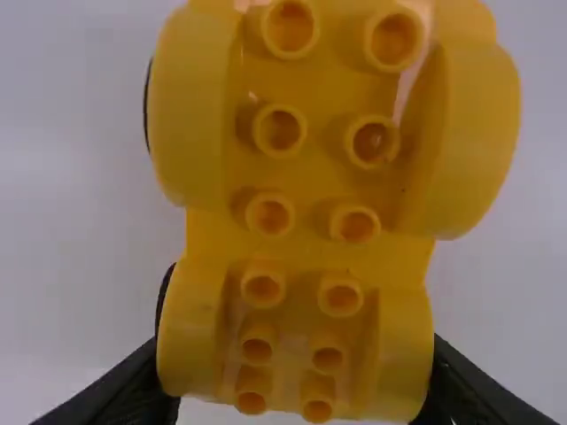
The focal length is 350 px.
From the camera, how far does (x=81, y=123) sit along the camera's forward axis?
12.5 centimetres

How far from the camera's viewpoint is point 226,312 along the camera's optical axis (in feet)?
0.246

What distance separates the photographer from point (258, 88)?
6.1 cm

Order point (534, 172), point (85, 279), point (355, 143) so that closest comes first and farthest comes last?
point (355, 143), point (534, 172), point (85, 279)

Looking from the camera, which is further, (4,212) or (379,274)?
(4,212)

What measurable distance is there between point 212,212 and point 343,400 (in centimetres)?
5.2

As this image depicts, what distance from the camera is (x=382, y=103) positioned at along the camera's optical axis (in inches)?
2.39

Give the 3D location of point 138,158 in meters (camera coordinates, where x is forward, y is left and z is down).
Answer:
(0.126, 0.056, -0.021)

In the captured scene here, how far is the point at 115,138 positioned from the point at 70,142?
18mm

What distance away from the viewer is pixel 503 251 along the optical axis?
0.125 m

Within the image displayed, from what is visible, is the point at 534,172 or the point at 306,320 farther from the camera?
the point at 534,172

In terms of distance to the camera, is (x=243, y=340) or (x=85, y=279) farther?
(x=85, y=279)

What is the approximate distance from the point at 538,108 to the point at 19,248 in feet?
0.651

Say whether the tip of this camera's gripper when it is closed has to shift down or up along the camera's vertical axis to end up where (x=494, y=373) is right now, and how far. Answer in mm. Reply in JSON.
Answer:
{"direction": "down", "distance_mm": 28}

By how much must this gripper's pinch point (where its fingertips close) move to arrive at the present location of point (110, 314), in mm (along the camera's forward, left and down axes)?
(47, 75, 6)

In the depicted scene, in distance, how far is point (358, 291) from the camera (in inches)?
2.74

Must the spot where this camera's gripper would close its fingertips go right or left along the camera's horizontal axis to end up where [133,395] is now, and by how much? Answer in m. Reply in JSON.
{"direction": "left", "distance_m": 0.031}

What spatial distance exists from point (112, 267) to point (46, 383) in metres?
0.067

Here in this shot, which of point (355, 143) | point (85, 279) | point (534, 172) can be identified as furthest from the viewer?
point (85, 279)

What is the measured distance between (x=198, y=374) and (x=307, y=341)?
2.5 cm

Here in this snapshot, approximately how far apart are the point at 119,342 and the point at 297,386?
0.320ft

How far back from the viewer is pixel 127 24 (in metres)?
0.116

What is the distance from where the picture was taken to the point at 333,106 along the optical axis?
0.201ft

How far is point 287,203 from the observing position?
2.51 inches

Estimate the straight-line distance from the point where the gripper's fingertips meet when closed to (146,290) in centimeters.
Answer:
7.3

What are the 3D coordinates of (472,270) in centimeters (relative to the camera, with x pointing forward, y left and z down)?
(12.7, -6.7, 2.0)

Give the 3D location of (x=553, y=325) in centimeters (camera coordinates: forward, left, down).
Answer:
(13.0, -10.0, 4.2)
